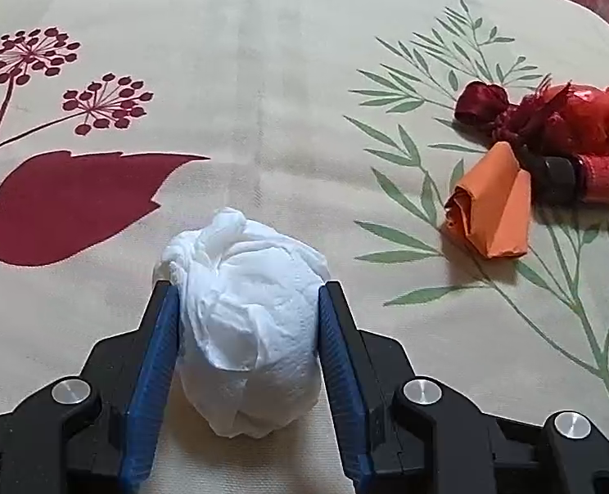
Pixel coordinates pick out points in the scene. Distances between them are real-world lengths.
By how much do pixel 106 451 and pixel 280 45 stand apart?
0.226m

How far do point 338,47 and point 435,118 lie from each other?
2.65 inches

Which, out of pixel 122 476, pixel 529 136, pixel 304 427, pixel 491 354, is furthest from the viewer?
pixel 529 136

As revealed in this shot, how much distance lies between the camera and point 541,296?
17.5 centimetres

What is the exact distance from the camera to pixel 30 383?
0.127 metres

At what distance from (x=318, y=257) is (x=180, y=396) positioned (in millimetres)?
55

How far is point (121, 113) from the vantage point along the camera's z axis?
0.650 feet

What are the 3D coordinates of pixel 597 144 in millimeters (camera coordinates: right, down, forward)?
(145, -44, 214)

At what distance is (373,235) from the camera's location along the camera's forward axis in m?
0.180

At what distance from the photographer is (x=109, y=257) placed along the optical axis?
0.157 meters

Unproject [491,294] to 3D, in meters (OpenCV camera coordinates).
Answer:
(0.067, 0.018, 0.173)

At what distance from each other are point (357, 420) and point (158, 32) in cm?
23.2

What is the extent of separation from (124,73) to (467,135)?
0.165 m

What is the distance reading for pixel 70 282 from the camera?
0.149m

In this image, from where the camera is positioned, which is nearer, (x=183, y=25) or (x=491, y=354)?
(x=491, y=354)

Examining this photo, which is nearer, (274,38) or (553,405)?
(553,405)

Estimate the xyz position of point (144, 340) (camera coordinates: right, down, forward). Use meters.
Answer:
(-0.030, 0.019, 0.093)

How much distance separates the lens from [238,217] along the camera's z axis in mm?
132

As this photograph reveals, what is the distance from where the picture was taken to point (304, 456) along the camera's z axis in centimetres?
13.0

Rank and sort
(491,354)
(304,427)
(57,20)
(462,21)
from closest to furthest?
(304,427), (491,354), (57,20), (462,21)

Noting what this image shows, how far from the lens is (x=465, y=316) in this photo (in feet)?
0.544

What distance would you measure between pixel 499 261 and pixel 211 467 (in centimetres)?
12.5

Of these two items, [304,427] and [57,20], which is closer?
[304,427]
